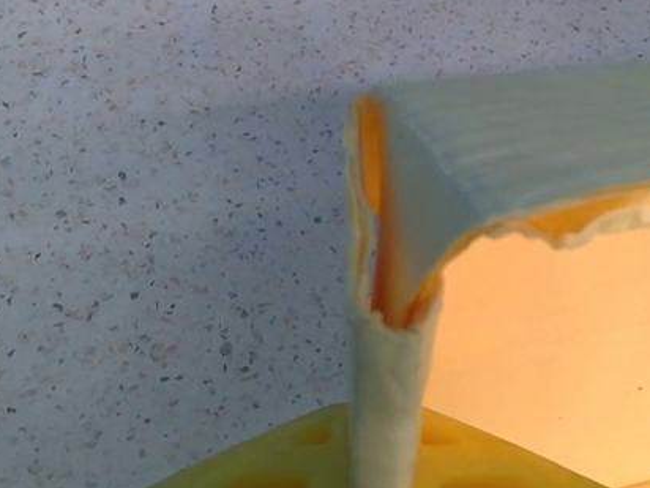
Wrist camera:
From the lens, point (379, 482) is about 2.5 inches away.
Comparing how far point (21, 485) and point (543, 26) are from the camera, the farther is point (543, 26).
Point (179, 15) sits 11.6 inches from the camera.
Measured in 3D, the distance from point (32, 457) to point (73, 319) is 1.8 inches.
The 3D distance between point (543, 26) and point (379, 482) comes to 12.3 inches.
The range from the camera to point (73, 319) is 8.7 inches.
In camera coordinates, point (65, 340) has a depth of 8.6 inches.
